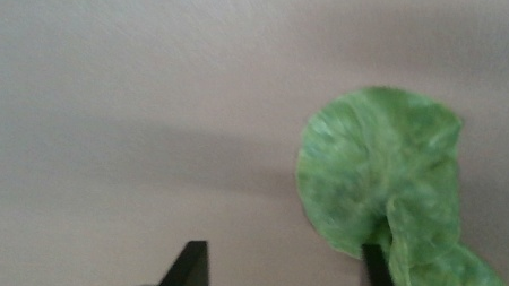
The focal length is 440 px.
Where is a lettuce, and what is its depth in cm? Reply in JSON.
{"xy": [377, 174], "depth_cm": 21.5}
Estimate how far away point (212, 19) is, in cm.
22.1
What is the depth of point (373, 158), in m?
0.217
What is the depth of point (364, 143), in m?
0.219
